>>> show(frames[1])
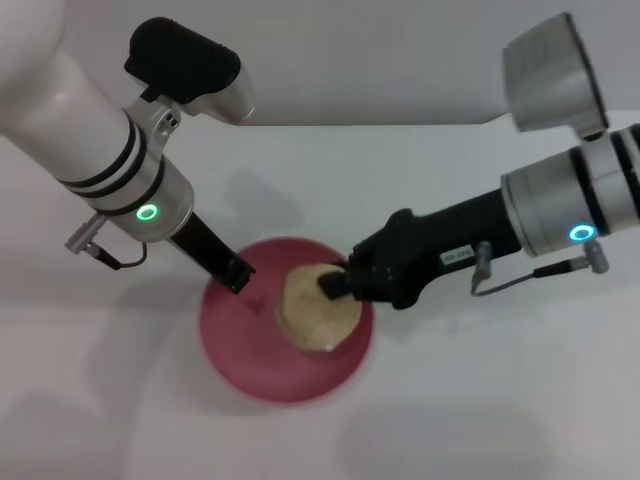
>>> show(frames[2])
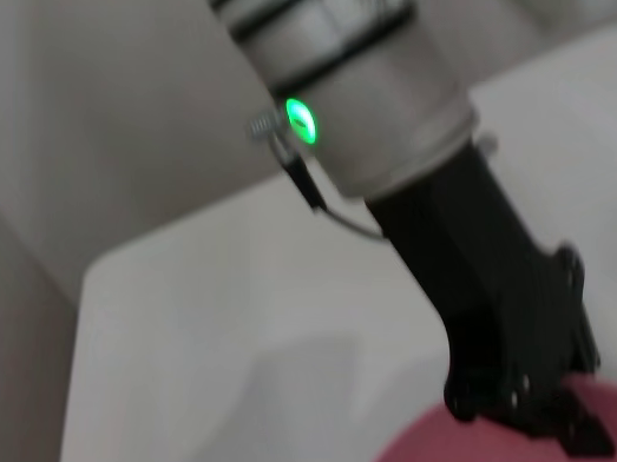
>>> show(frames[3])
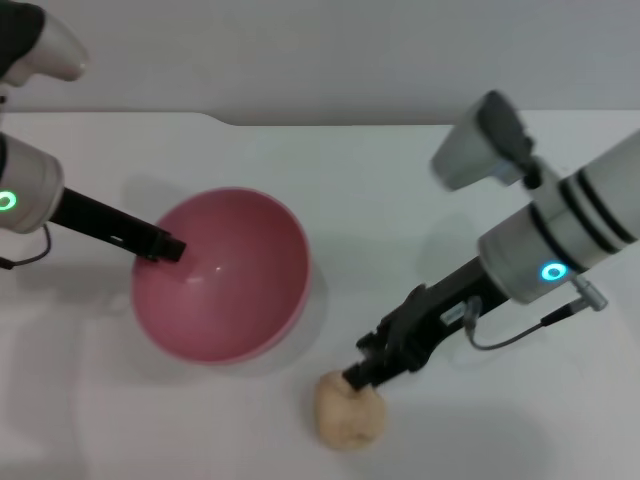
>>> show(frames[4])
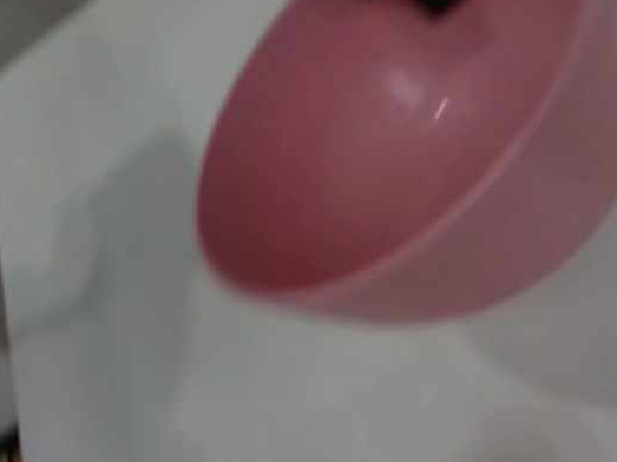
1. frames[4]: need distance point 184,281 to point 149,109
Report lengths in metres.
0.150
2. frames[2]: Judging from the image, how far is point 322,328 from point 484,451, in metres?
0.163
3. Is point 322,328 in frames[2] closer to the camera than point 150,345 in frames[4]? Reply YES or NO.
NO
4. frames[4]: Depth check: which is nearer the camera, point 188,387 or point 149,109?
point 188,387
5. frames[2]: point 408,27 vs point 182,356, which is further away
point 182,356
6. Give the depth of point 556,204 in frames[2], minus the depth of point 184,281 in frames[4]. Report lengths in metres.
0.093
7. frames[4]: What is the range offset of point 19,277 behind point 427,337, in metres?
0.178
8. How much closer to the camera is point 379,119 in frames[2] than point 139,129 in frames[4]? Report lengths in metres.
0.247
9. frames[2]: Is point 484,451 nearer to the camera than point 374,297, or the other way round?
point 484,451
